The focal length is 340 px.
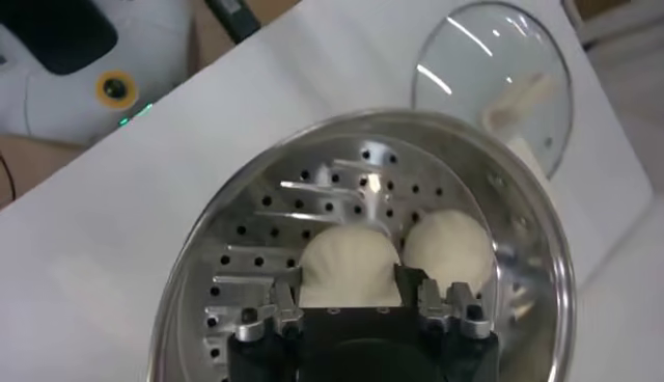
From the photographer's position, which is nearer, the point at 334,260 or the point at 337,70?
the point at 334,260

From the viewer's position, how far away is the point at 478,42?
497 millimetres

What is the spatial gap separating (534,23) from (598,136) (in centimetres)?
22.0

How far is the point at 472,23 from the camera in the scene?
0.49 metres

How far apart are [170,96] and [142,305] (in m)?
0.23

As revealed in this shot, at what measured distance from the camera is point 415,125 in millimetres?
255

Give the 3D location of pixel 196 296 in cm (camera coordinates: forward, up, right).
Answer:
(23.8, -6.9, -9.7)

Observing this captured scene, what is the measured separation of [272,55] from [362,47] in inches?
4.69

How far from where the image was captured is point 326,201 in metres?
0.27

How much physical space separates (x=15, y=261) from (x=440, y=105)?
1.716 ft

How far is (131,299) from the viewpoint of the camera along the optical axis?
365 mm

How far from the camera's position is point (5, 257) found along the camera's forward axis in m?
0.33

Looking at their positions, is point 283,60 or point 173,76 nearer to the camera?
point 283,60

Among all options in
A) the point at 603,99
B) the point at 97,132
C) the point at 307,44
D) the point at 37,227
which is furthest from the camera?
the point at 97,132

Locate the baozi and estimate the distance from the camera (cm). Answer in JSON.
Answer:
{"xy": [351, 254], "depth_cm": 22.7}

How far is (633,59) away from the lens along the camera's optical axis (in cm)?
106.5

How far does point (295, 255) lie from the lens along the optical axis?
0.27 metres

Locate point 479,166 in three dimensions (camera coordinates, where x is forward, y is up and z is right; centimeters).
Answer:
(26.6, 2.4, 11.3)
